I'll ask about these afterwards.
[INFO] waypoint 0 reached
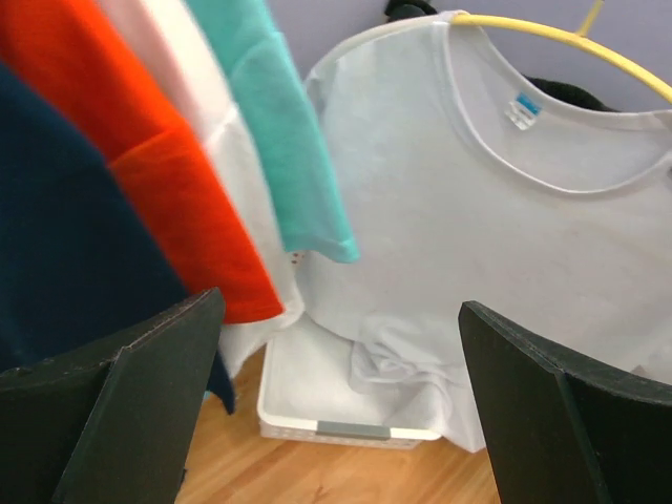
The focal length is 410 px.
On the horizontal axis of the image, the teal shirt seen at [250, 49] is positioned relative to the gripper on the left.
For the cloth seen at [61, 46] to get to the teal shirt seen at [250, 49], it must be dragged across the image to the right.
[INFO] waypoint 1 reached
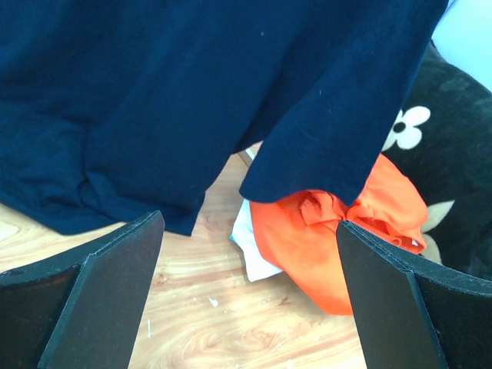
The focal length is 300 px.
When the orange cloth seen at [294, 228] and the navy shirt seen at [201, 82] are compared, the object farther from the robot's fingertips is the orange cloth.
